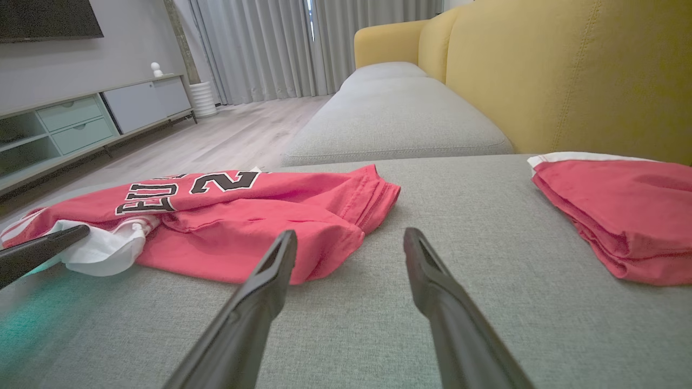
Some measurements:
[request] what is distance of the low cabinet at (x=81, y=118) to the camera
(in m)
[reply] The depth is 1.718m.
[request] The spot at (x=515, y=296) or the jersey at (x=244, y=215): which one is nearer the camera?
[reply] The spot at (x=515, y=296), by the look of it.
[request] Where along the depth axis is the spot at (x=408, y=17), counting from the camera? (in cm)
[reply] 298.0cm from the camera.
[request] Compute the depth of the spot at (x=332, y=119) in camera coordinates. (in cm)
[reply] Close to 75.7cm.
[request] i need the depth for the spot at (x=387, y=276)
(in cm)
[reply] Depth: 21.1cm.
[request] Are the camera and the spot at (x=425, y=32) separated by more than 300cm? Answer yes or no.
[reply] No
